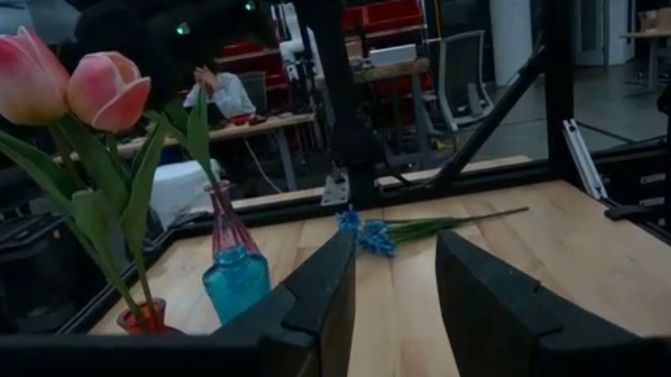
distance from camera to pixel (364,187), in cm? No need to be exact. about 79 centimetres
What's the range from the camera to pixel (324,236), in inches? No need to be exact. about 28 inches
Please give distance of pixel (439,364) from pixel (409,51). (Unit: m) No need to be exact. about 2.67 metres
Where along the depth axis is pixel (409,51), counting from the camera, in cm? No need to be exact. about 279 centimetres
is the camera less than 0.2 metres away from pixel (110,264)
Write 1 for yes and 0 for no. 0
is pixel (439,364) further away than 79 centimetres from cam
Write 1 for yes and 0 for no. 0
